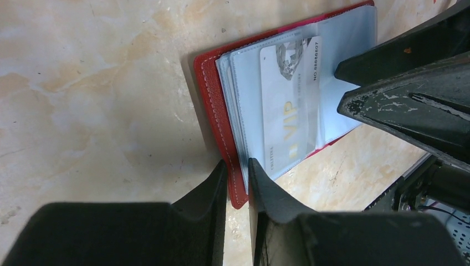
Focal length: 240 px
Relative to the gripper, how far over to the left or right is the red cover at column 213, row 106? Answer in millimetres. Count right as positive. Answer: -14
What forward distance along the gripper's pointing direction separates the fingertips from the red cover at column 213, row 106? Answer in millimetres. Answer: 12
